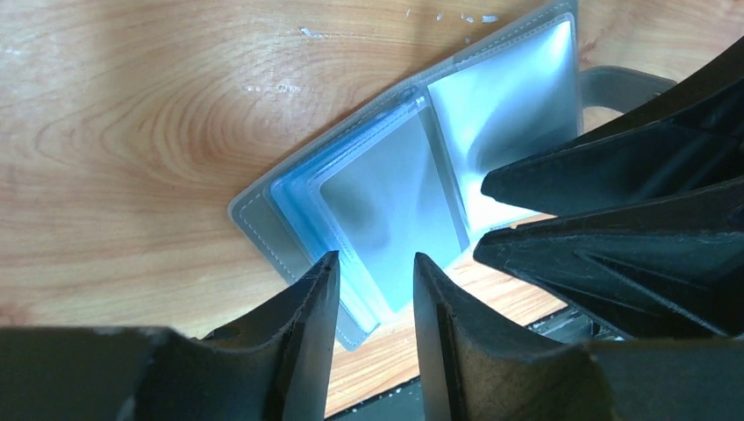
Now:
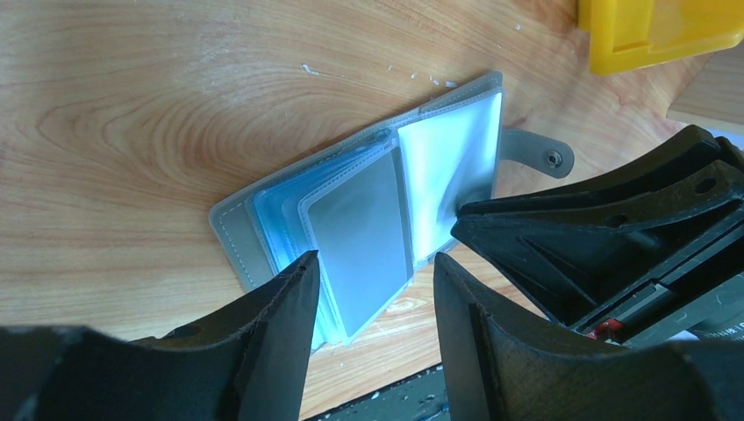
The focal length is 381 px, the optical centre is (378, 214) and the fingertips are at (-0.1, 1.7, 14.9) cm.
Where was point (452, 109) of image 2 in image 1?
[501, 50]
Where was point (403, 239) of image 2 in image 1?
[452, 208]
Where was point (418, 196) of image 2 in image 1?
[465, 158]
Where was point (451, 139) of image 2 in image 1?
[505, 86]
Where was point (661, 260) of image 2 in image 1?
out of view
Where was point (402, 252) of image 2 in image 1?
[453, 221]
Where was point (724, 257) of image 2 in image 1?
out of view
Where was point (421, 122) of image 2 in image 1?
[459, 73]
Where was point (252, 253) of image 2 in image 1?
[282, 243]
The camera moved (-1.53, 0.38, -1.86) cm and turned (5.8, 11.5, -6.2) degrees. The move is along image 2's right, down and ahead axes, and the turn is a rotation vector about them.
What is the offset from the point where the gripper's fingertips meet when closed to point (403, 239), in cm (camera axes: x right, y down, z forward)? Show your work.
In image 1: (452, 208)
Lens distortion: small
Corrected for the turn = (452, 208) rotated by (-5.8, -11.5, 6.2) degrees = (373, 250)
Disparity in x = 373 - 403 = -30 px
Pixels from centre = 373 - 378 = -5 px
Depth = (focal length * move right - pixels from centre * move ahead) / disparity = (381 * (-1.53) - (-5) * (-1.86)) / (-30) = (-582.93 - 9.3) / (-30) = -592.23 / (-30) = 19.7 cm
Right of the camera = (x - centre x) * depth / focal length = (403 - 378) * 19.7 / 381 = 1.3 cm
Down from the camera = (y - centre y) * depth / focal length = (239 - 214) * 19.7 / 381 = 1.3 cm
From the fingertips = (right, down, depth) - fingertips = (1.3, 1.3, 19.7) - (-0.1, 1.7, 14.9) = (1.4, -0.4, 4.8) cm
Would closing now pinch that exact spot? no
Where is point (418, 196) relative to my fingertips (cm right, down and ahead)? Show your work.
In image 1: (465, 158)
Lens distortion: small
Corrected for the turn = (465, 158) rotated by (-5.8, -11.5, 6.2) degrees = (390, 203)
Disparity in x = 390 - 418 = -28 px
Pixels from centre = 390 - 378 = 12 px
Depth = (focal length * move right - pixels from centre * move ahead) / disparity = (381 * (-1.53) - 12 * (-1.86)) / (-28) = (-582.93 - (-22.32)) / (-28) = -560.61 / (-28) = 20.0 cm
Right of the camera = (x - centre x) * depth / focal length = (418 - 378) * 20.0 / 381 = 2.1 cm
Down from the camera = (y - centre y) * depth / focal length = (196 - 214) * 20.0 / 381 = -0.9 cm
From the fingertips = (right, down, depth) - fingertips = (2.1, -0.9, 20.0) - (-0.1, 1.7, 14.9) = (2.2, -2.6, 5.1) cm
Would closing now pinch that exact spot? no
